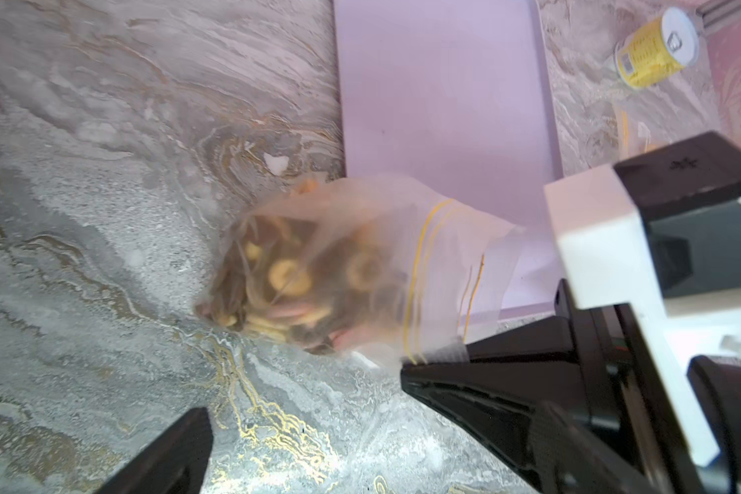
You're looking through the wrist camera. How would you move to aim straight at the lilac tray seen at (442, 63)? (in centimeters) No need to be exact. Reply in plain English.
Just 8 centimeters right and 8 centimeters up.
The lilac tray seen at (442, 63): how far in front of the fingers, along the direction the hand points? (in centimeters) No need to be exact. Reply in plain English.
34 centimeters in the pointing direction.
